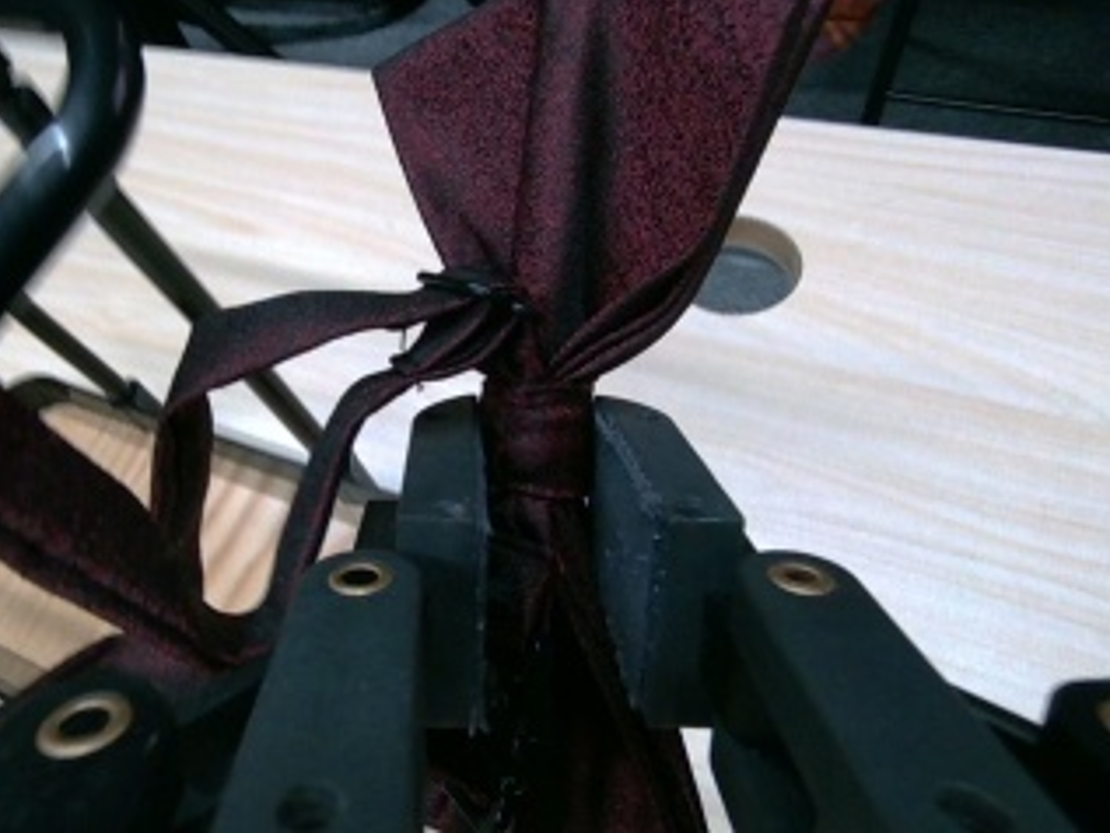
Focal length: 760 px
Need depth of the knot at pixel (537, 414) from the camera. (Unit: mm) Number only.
95
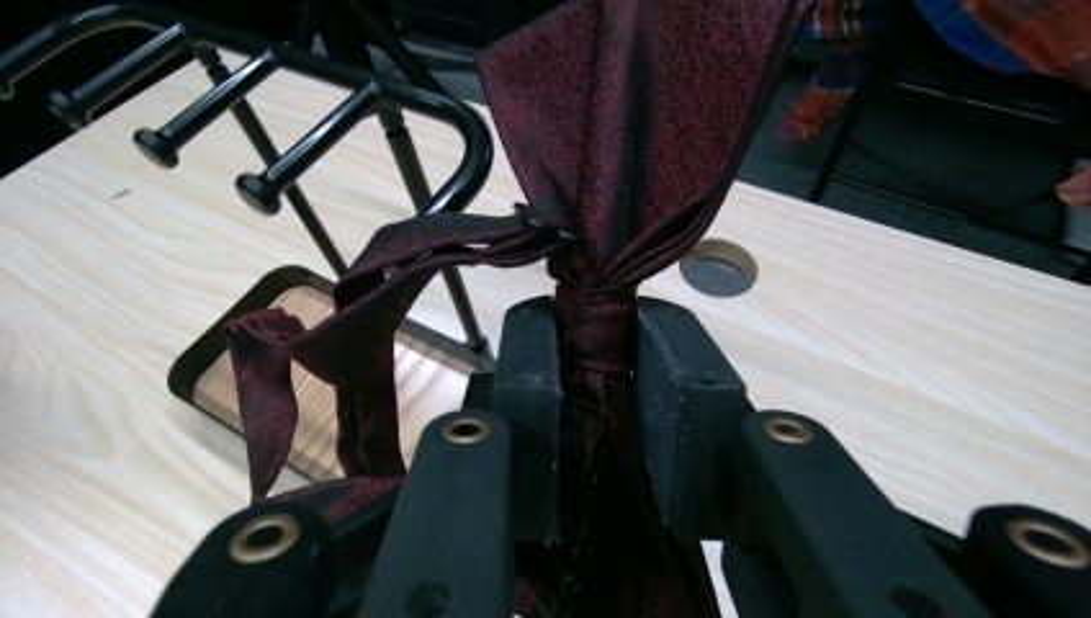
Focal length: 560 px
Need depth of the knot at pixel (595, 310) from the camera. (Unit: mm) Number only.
95
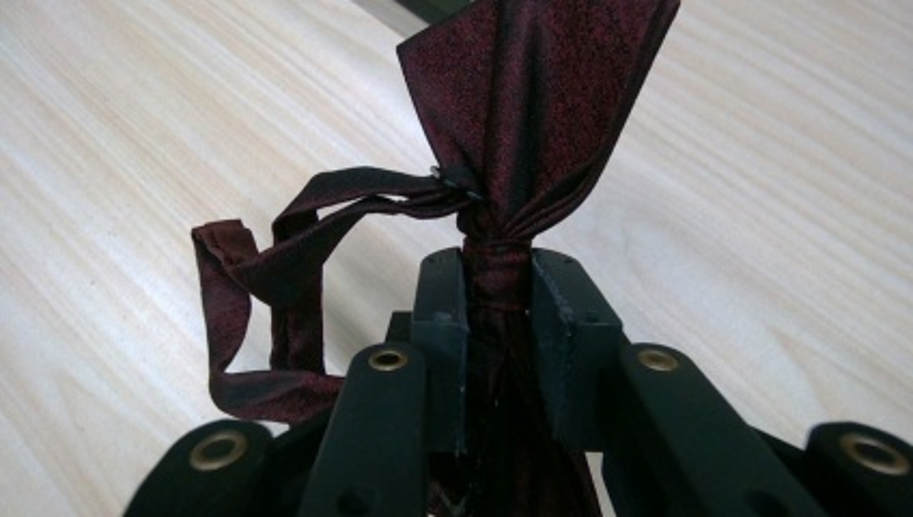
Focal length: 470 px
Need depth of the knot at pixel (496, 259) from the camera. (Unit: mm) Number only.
96
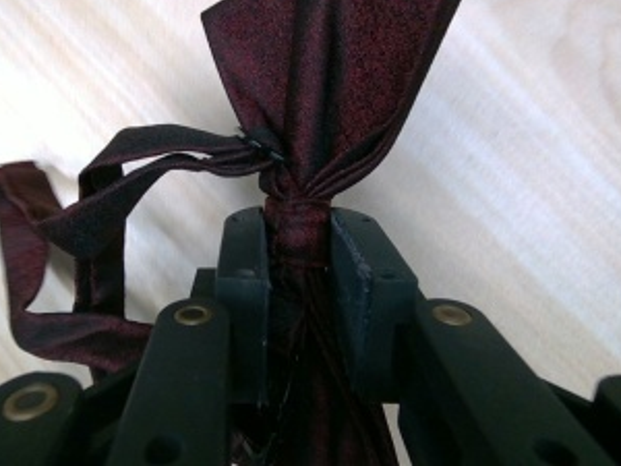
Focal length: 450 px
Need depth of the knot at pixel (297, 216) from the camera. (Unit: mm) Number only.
96
